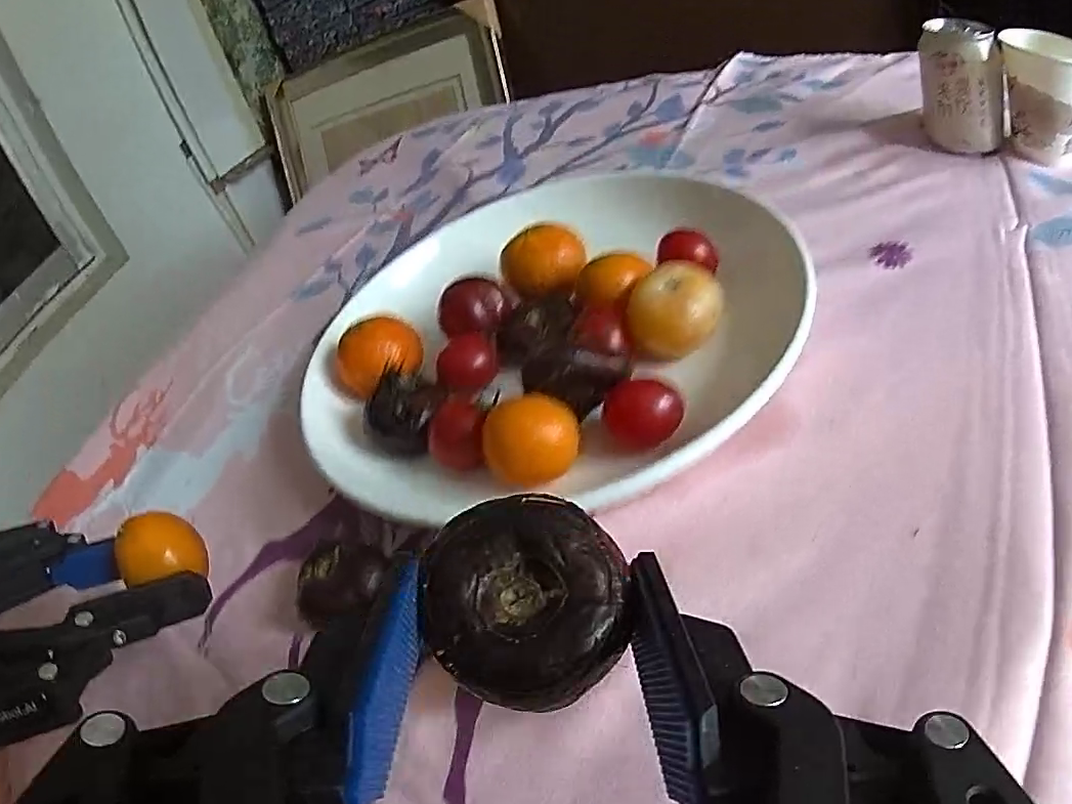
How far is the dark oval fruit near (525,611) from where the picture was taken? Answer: ~106 mm
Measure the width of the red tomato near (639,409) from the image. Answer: ~31 mm
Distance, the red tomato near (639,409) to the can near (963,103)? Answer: ~337 mm
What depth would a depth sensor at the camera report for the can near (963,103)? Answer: ~313 mm
